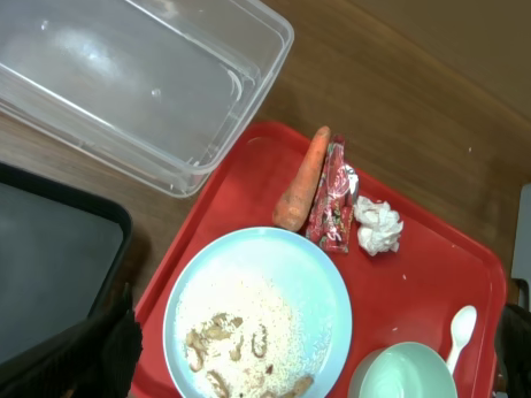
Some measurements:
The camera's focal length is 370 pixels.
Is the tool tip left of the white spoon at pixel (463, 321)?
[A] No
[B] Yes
[B] Yes
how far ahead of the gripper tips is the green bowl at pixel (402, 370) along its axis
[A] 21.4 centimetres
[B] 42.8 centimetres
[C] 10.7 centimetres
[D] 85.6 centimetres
[A] 21.4 centimetres
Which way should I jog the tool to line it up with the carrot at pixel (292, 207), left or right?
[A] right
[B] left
[B] left
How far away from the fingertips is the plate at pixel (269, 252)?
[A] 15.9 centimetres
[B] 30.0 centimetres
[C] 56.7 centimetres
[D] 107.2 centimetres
[B] 30.0 centimetres
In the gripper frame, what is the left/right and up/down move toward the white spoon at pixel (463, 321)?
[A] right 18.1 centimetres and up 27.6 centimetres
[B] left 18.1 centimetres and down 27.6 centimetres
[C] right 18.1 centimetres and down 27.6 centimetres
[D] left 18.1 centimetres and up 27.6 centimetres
[C] right 18.1 centimetres and down 27.6 centimetres
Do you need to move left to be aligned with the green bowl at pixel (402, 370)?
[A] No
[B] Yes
[A] No
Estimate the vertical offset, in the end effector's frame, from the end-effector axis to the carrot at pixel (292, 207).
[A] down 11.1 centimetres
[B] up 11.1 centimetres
[A] down 11.1 centimetres
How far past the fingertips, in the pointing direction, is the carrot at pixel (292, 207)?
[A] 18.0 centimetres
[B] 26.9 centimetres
[B] 26.9 centimetres
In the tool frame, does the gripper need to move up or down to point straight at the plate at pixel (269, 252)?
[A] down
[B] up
[A] down
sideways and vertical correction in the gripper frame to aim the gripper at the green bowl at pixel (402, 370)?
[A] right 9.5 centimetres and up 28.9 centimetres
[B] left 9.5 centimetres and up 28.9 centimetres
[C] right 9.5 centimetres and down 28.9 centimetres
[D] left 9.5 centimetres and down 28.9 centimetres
[C] right 9.5 centimetres and down 28.9 centimetres
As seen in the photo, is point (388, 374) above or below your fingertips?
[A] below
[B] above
[A] below
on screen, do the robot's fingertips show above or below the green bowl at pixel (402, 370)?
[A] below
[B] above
[B] above
